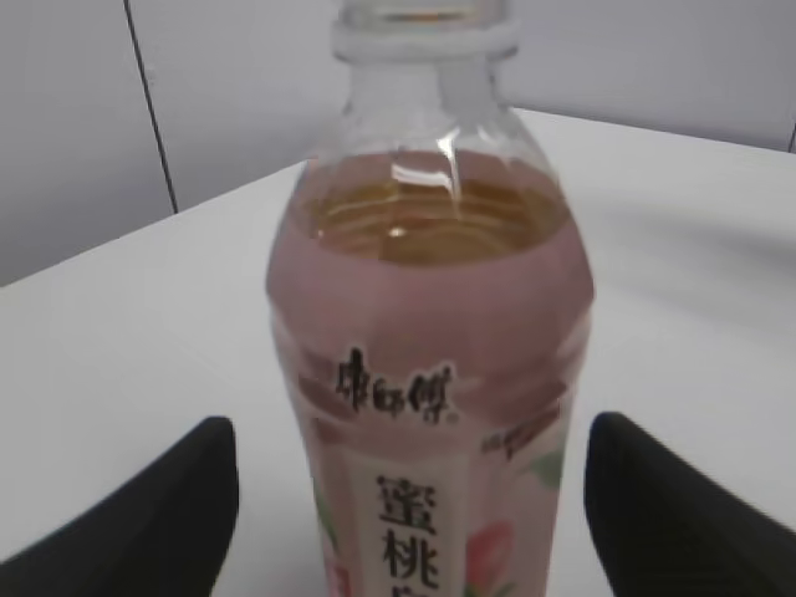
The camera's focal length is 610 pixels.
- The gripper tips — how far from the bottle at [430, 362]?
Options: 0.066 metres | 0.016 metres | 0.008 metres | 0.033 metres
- 0.033 metres
